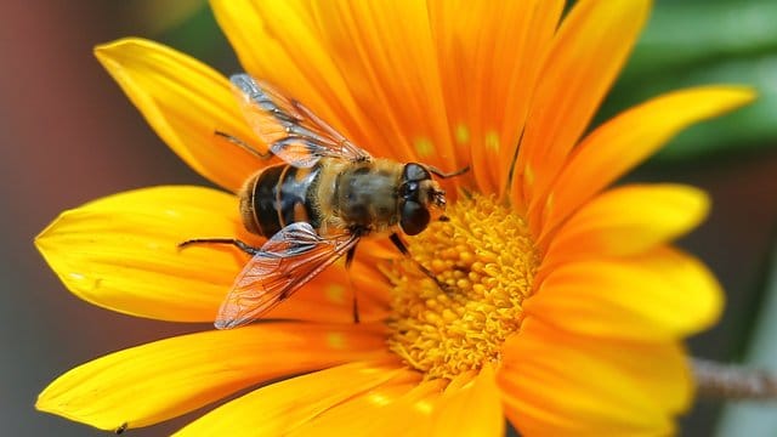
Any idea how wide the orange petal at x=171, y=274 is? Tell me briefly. The estimated width of the orange petal at x=171, y=274 is 0.009 m.
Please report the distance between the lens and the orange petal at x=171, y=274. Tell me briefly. The orange petal at x=171, y=274 lies at roughly 0.116 m from the camera.
